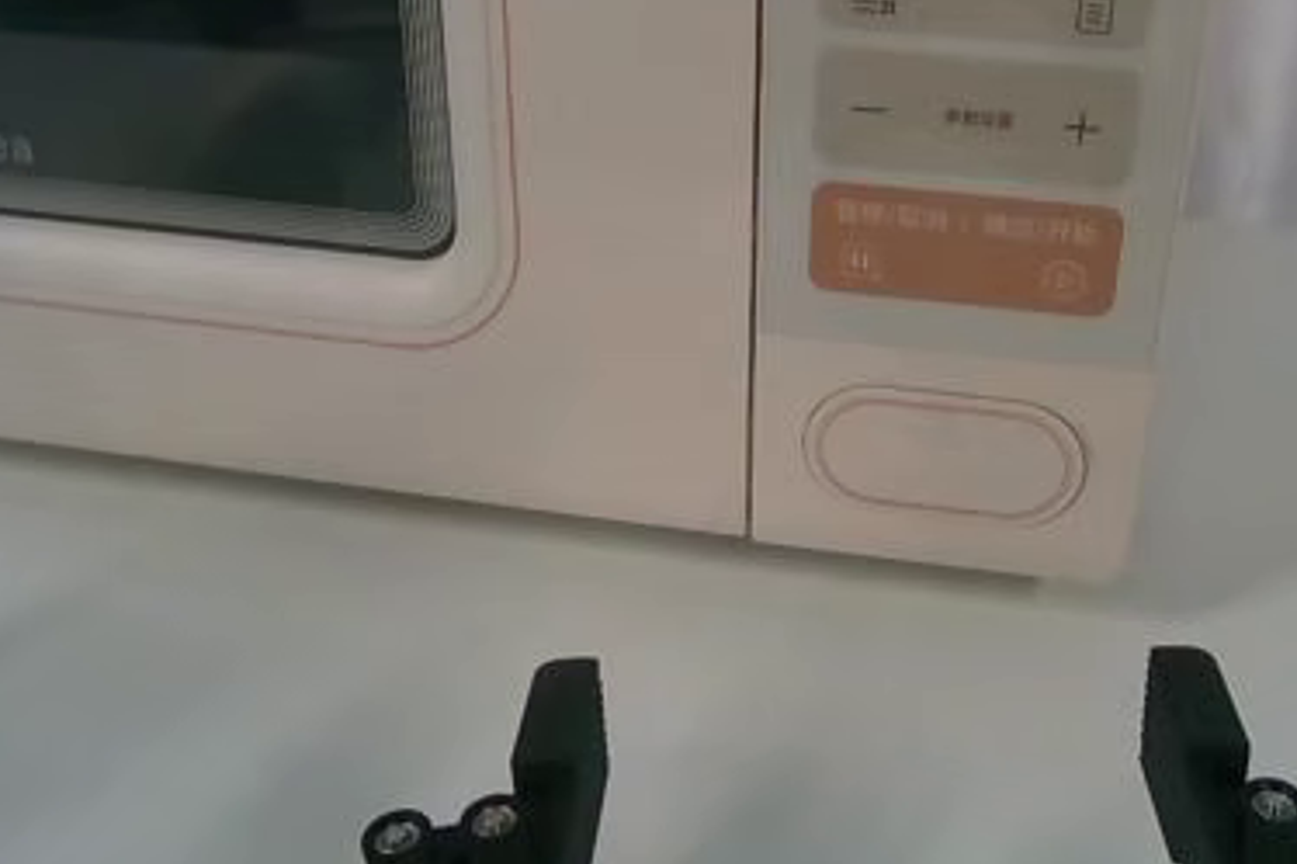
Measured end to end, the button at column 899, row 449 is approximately 57 millimetres.
